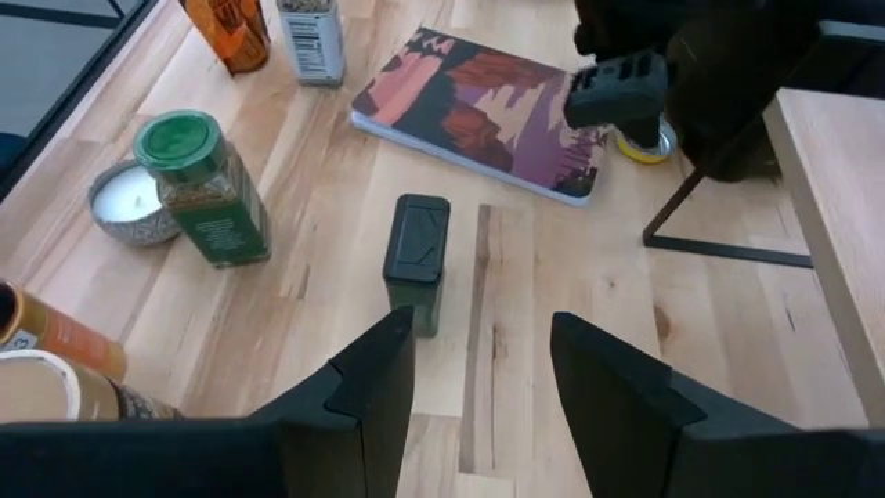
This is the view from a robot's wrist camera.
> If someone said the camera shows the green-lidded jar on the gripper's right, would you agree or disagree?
disagree
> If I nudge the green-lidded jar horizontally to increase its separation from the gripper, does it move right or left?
left
